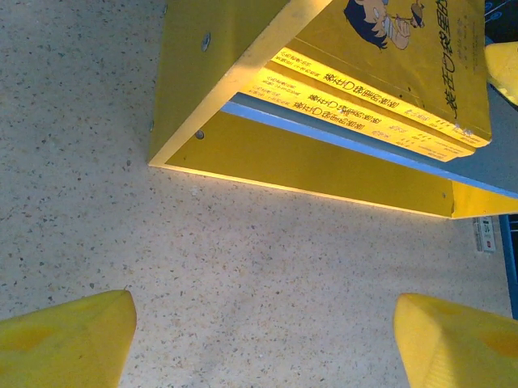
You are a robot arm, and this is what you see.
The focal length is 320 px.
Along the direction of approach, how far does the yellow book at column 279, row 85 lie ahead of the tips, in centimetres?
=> about 10.4 cm
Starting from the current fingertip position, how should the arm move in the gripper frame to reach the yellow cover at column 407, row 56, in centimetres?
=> right: 8.9 cm, up: 6.1 cm and forward: 14.9 cm
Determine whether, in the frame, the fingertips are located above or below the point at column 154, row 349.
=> above
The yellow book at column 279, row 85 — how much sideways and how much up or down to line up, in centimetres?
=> right: 0.8 cm and up: 4.9 cm
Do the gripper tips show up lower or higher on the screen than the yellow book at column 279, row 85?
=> lower
